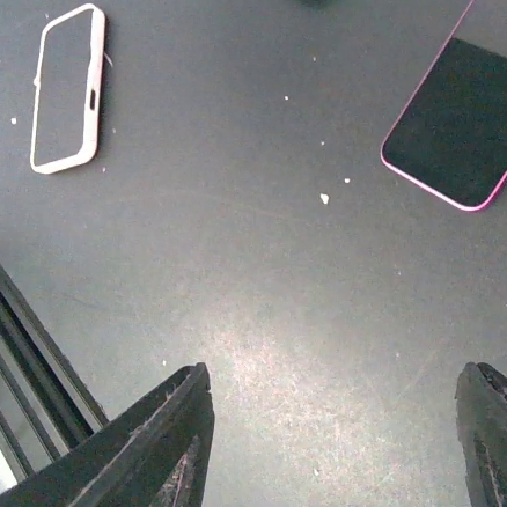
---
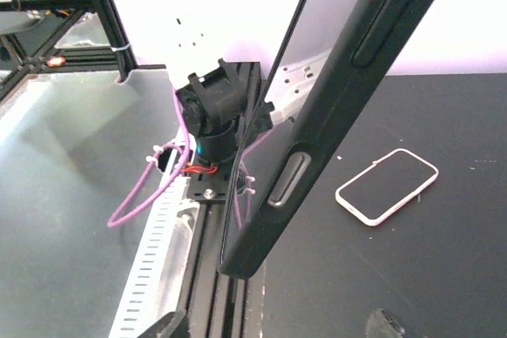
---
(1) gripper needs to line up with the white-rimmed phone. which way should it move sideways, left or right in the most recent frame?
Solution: right
